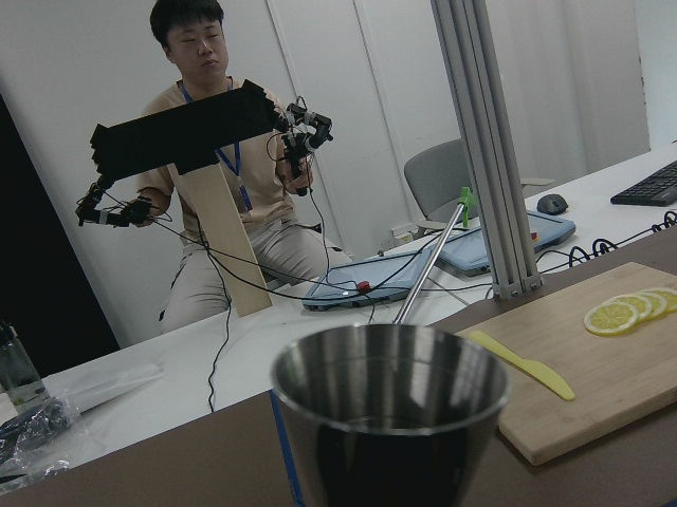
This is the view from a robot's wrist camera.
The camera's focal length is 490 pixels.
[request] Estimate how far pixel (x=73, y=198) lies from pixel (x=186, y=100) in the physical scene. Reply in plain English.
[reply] Roughly 974 millimetres.
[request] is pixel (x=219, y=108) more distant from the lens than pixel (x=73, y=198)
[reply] no
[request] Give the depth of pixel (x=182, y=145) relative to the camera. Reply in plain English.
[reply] The camera is 1156 millimetres from pixel (x=182, y=145).
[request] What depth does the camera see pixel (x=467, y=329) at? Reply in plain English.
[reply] Looks like 661 millimetres.
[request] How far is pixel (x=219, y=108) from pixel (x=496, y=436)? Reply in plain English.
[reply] I get 955 millimetres.
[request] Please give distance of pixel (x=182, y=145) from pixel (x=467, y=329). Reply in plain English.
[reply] My estimate is 816 millimetres.
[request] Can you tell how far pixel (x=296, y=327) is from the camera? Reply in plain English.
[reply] About 1122 millimetres.
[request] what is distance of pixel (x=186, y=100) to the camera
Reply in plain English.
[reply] I'd estimate 1673 millimetres.
